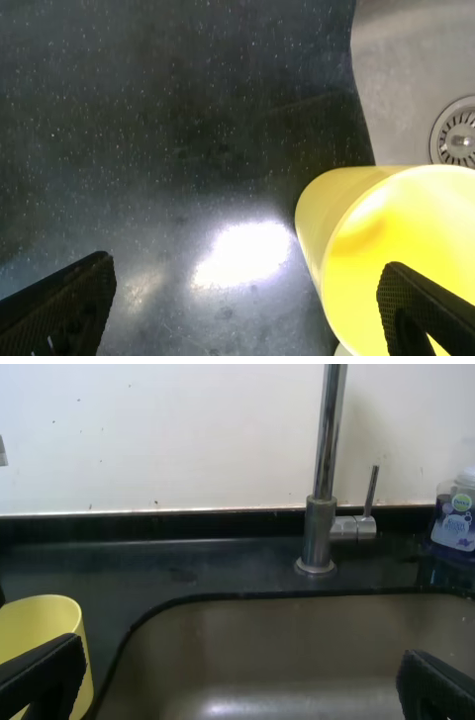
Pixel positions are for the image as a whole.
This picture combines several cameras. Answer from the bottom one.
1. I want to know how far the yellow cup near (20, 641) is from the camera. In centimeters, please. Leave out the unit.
24.8
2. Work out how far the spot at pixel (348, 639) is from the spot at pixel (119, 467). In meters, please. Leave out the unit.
0.388
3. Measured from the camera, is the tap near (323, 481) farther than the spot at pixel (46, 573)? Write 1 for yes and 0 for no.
0
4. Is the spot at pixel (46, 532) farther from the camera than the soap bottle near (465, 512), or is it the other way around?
spot at pixel (46, 532)
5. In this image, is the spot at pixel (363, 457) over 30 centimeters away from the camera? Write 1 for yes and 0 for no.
1
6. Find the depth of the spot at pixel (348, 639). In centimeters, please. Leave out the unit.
40.2
